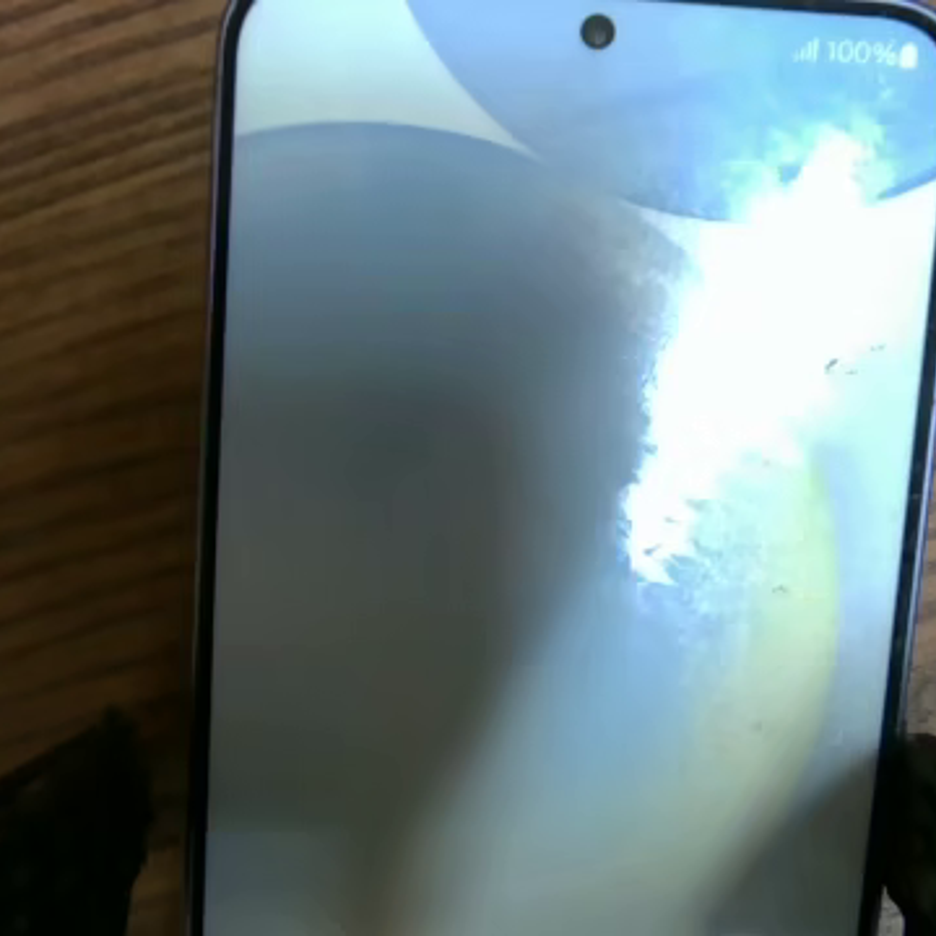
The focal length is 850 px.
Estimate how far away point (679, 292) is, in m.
0.084
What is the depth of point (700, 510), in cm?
8.6
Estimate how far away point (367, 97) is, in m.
0.082
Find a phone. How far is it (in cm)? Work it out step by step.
Location: (583, 219)
Opposite edges: (206, 453), (926, 483)
Size in pixels = sqrt((926 - 206)^2 + (483 - 453)^2) = 721 px
Real size: about 7.5 cm
Depth = focal length * real size / size in pixels = 850 * 7.5 / 721 = 8.8 cm
